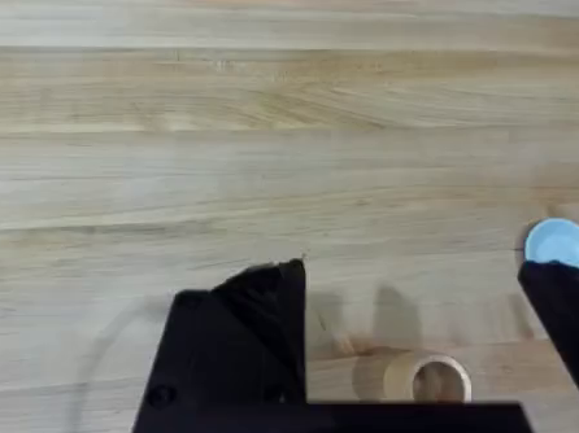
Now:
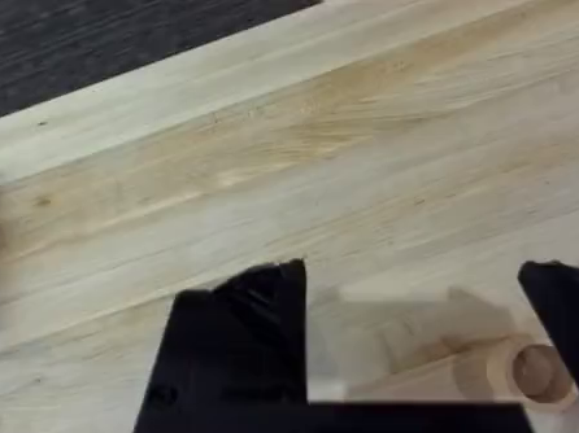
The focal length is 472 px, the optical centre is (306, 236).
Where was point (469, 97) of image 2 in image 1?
[431, 120]
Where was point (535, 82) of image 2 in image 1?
[490, 125]
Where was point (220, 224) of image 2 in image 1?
[155, 168]
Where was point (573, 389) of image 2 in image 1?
hidden
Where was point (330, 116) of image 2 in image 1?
[299, 93]
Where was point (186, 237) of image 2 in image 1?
[113, 171]
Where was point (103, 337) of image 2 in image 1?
out of view
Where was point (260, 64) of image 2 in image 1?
[241, 17]
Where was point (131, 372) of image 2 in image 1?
[9, 301]
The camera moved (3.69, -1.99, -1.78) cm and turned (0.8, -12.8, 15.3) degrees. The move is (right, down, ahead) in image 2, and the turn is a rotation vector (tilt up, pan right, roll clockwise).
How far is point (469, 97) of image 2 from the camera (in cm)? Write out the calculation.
Same point in image 1: (431, 120)
Lens distortion: small
Without the rotation = (431, 120) rotated by (-0.8, 12.8, -15.3) degrees = (512, 72)
Disparity in x = 512 - 469 = 43 px
Pixels from centre = 512 - 306 = 206 px
Depth = (focal length * move right - pixels from centre * move ahead) / disparity = (472 * 3.69 - 206 * (-1.78)) / 43 = (1741.68 - (-366.68)) / 43 = 2108.36 / 43 = 49.0 cm
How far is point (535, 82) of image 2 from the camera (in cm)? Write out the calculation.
Same point in image 1: (490, 125)
Lens distortion: small
Without the rotation = (490, 125) rotated by (-0.8, 12.8, -15.3) degrees = (582, 55)
Disparity in x = 582 - 535 = 47 px
Pixels from centre = 582 - 306 = 276 px
Depth = (focal length * move right - pixels from centre * move ahead) / disparity = (472 * 3.69 - 276 * (-1.78)) / 47 = (1741.68 - (-491.28)) / 47 = 2232.96 / 47 = 47.5 cm
